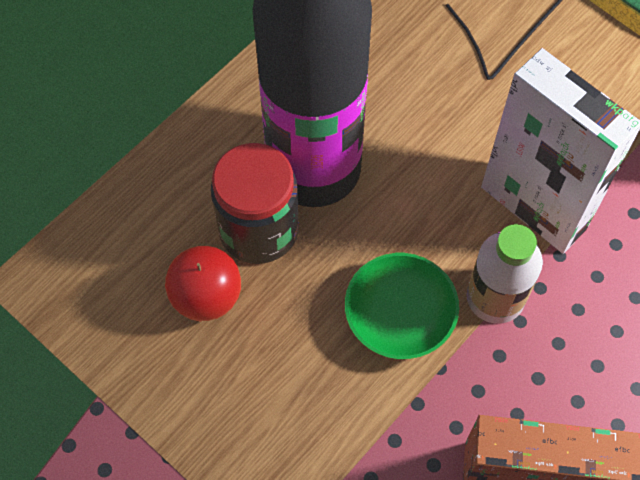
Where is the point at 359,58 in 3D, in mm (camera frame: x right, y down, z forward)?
(29, -135, 783)

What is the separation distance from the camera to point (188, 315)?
88.5 centimetres

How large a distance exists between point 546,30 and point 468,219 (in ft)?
0.750

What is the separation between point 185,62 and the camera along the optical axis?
1909 mm

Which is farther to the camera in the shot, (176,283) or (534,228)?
(534,228)

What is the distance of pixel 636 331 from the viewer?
91.3cm

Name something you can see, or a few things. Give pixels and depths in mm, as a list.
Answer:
- bottle [504,274]: 839 mm
- box [556,149]: 834 mm

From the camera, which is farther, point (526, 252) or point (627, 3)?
point (627, 3)

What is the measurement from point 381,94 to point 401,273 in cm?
19.3

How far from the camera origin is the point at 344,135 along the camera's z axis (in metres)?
0.865

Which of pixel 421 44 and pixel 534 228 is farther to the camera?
pixel 421 44

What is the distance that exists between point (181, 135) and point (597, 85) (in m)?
0.404

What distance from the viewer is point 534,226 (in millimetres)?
948

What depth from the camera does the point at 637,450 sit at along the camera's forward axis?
78.3cm

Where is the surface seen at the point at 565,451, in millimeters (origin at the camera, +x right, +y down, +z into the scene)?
(183, 157, 783)

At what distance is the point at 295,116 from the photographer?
32.57 inches

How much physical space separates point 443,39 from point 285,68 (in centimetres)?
31.8

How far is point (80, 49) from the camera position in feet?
6.305
